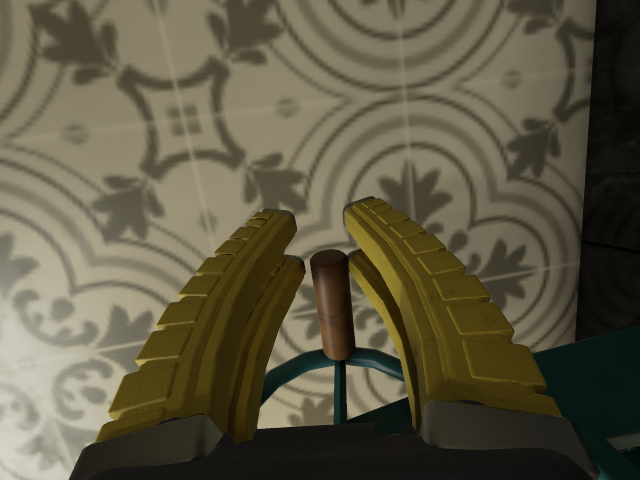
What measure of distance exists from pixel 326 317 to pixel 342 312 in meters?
0.01

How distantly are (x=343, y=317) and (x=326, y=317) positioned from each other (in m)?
0.01

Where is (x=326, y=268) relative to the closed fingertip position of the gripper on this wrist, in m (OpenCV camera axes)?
(0.002, 0.014, -0.004)

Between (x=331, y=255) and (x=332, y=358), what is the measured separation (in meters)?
0.07

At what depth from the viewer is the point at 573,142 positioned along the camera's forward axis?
27.5 centimetres

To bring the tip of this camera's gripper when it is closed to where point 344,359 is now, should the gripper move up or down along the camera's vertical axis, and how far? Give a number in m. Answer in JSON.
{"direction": "down", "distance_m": 0.074}

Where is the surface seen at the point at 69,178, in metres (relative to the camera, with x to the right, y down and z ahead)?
(-0.221, -0.054, 0.233)

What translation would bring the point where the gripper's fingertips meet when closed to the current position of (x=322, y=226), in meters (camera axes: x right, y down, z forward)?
(0.001, -0.015, 0.118)

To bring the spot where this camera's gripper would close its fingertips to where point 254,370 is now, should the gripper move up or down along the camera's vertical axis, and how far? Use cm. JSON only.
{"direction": "down", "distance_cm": 4.7}

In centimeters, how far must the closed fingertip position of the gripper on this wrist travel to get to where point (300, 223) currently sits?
11.8

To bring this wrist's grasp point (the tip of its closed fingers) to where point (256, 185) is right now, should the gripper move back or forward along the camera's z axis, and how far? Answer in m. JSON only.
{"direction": "forward", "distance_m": 0.104}

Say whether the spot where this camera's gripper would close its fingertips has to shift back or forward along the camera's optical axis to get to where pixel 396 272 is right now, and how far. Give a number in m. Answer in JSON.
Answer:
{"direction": "back", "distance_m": 0.058}

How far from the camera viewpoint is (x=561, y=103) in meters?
0.27

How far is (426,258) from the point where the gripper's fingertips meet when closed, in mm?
67

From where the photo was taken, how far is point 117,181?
23.7cm

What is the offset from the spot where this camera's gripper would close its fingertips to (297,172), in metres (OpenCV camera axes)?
(-0.023, -0.066, 0.105)

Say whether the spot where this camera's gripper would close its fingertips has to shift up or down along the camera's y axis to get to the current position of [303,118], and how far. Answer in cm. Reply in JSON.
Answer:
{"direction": "up", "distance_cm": 11.4}

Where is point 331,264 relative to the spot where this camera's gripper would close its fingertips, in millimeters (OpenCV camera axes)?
(5, 12, -4)

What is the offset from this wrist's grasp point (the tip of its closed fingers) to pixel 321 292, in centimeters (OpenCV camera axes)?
(-0.1, 2.8, 0.4)

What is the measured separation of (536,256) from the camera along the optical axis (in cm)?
29.6
